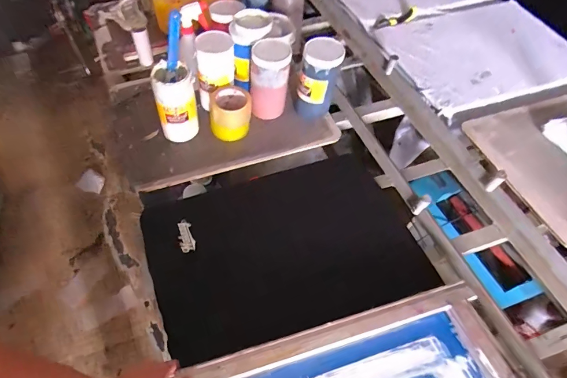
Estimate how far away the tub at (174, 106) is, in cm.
85.1
